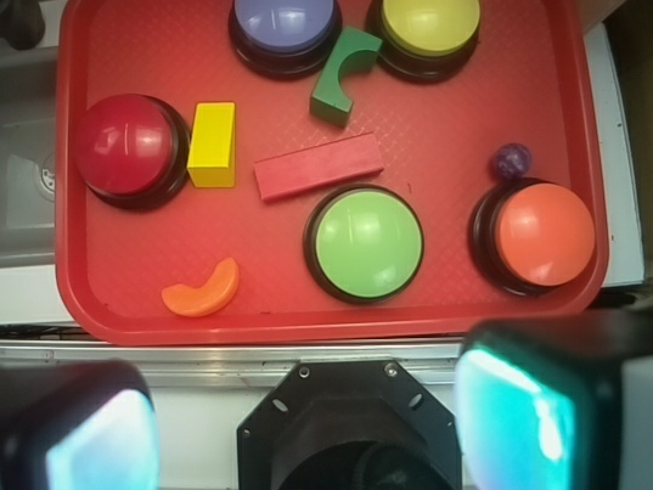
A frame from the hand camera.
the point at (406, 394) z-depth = 283mm
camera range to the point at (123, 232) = 318mm
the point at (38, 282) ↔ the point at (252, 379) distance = 200mm
